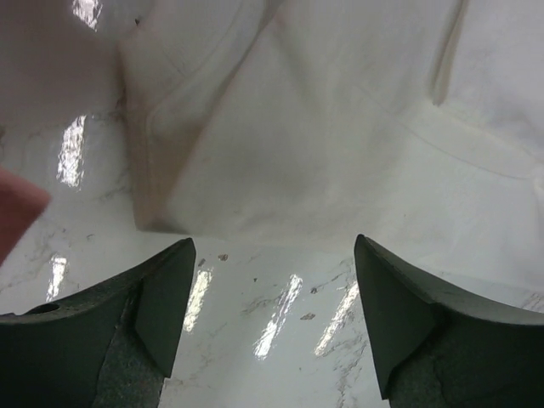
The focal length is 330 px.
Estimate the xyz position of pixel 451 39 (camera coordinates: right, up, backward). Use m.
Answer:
(0.084, 0.079, -0.157)

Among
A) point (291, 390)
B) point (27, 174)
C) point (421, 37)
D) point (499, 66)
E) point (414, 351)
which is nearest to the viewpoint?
point (414, 351)

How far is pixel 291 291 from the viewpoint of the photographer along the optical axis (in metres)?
0.21

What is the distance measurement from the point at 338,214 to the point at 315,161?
0.128 ft

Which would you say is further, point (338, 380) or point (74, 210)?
point (338, 380)

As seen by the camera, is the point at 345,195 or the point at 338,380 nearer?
the point at 345,195

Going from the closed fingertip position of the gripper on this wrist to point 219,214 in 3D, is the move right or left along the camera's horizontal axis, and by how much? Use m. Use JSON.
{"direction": "left", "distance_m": 0.027}

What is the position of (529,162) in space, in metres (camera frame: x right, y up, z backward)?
(0.167, 0.028, -0.218)

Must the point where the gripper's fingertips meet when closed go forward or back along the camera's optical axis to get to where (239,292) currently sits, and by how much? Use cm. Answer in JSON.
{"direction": "forward", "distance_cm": 5.2}

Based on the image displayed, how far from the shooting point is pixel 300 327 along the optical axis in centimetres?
23.6

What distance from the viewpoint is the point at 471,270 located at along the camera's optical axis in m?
0.26

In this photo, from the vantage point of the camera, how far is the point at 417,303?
0.272 ft

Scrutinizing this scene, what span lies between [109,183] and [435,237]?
20.4 cm

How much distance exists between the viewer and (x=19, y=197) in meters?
0.06

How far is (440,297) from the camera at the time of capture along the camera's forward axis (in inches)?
3.22

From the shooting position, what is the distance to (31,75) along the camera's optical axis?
117 millimetres

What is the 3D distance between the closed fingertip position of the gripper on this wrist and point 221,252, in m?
0.04

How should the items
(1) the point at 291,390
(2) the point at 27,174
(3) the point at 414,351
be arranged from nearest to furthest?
(3) the point at 414,351 < (2) the point at 27,174 < (1) the point at 291,390

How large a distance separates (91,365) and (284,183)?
0.392 feet

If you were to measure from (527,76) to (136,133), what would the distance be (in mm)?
206

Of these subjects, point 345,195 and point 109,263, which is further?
point 345,195

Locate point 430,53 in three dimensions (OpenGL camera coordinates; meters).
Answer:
(0.074, 0.073, -0.158)

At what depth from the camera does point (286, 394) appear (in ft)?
0.91

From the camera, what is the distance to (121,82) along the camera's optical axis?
12.6 centimetres

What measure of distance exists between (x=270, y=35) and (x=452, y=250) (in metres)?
0.20

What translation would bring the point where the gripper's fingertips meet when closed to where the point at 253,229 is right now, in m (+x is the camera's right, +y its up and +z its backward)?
(-0.011, 0.006, -0.030)

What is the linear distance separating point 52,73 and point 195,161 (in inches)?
2.41
